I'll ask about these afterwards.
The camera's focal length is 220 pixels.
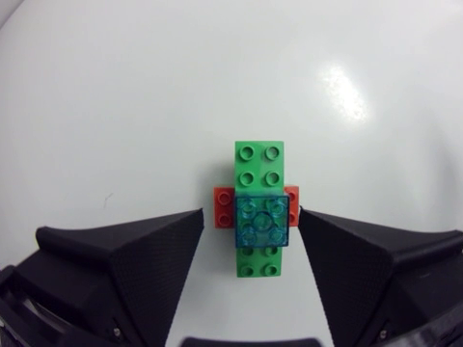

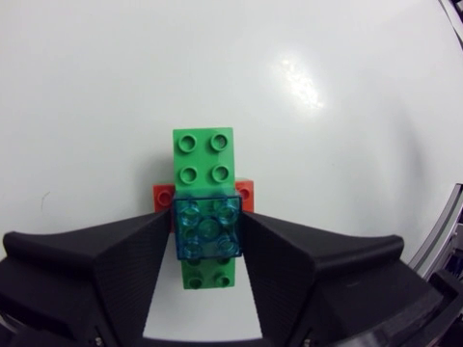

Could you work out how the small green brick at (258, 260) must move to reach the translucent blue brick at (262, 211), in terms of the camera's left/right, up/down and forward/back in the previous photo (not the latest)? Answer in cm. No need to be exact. 0 cm to the right, then 4 cm up, then 2 cm back
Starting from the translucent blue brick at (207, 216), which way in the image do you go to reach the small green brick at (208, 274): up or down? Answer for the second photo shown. down
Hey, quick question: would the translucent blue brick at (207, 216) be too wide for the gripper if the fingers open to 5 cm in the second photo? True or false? false
